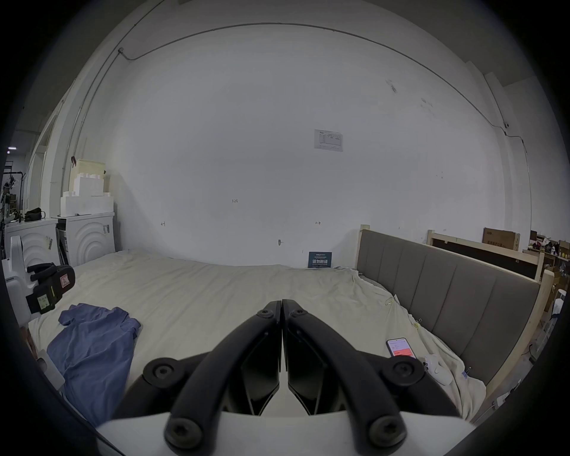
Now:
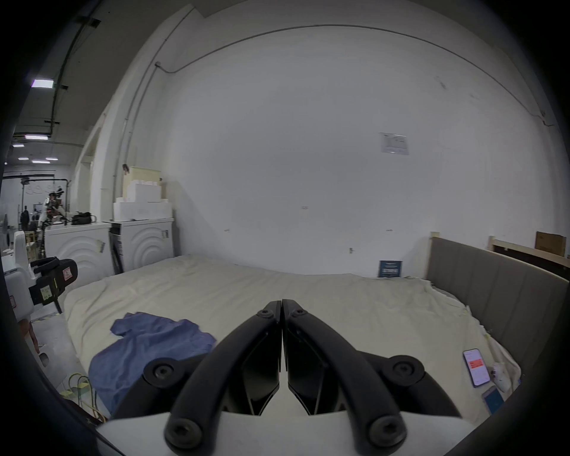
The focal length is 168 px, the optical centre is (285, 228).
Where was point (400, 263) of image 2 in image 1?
[330, 254]
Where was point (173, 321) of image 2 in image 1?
[107, 309]
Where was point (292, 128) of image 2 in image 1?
[229, 122]
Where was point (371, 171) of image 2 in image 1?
[301, 166]
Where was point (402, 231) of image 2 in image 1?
[331, 223]
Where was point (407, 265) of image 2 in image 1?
[337, 256]
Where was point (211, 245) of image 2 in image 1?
[148, 239]
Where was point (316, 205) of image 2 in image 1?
[245, 198]
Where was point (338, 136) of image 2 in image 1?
[272, 131]
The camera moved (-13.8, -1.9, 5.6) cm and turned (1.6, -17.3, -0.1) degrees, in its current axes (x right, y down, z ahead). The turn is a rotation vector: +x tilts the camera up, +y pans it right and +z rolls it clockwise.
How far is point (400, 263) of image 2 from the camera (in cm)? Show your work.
Match in image 1: (330, 254)
Lens distortion: too large to triangulate
Depth ≈ 101.7 cm
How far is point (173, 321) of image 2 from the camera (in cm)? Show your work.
Match in image 1: (107, 309)
Lens distortion: too large to triangulate
Depth ≈ 48.5 cm
